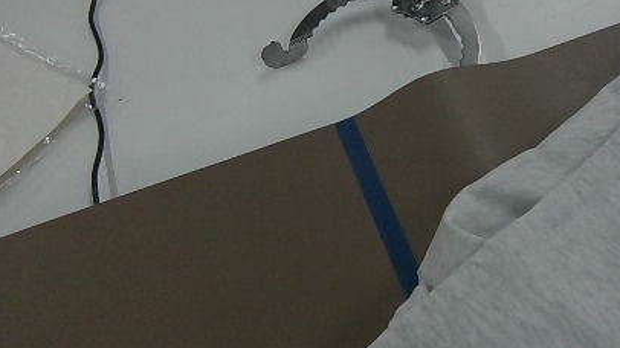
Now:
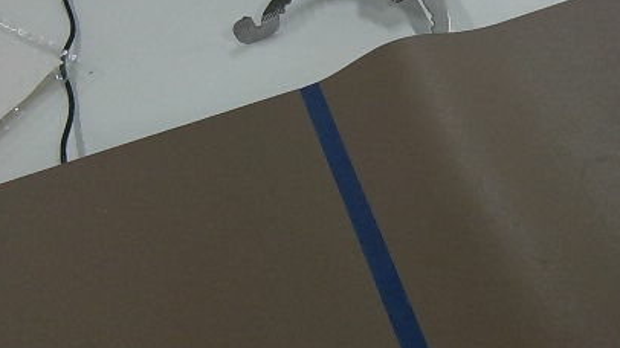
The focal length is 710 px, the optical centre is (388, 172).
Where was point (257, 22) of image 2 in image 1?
[285, 47]
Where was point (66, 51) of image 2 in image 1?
[95, 78]
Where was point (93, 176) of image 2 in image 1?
[130, 215]
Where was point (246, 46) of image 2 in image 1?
[274, 71]
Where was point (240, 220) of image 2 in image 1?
[279, 262]
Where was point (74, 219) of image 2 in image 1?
[111, 261]
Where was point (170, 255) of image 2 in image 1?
[209, 299]
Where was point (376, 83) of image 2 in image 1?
[413, 117]
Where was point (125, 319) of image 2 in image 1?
out of view
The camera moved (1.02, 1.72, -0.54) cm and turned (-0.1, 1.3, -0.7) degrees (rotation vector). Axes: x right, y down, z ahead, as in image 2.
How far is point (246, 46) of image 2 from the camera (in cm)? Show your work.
Same point in image 1: (274, 71)
Lens distortion: small
Without the rotation = (274, 71) rotated by (0.1, -1.3, 0.7) degrees = (259, 68)
Shift in y = 68 - 46 = 22 px
Pixels from centre = 68 - 172 = -104 px
Depth = (focal length * move down - pixels from centre * move ahead) / shift = (710 * 1.72 - (-104) * (-0.54)) / 22 = (1221.2 - 56.16) / 22 = 1165.04 / 22 = 53.0 cm
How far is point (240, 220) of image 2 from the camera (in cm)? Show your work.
Same point in image 1: (279, 262)
Lens distortion: small
Without the rotation = (279, 262) rotated by (0.1, -1.3, 0.7) degrees = (261, 260)
Shift in y = 260 - 220 = 40 px
Pixels from centre = 260 - 172 = 88 px
Depth = (focal length * move down - pixels from centre * move ahead) / shift = (710 * 1.72 - 88 * (-0.54)) / 40 = (1221.2 - (-47.52)) / 40 = 1268.72 / 40 = 31.7 cm
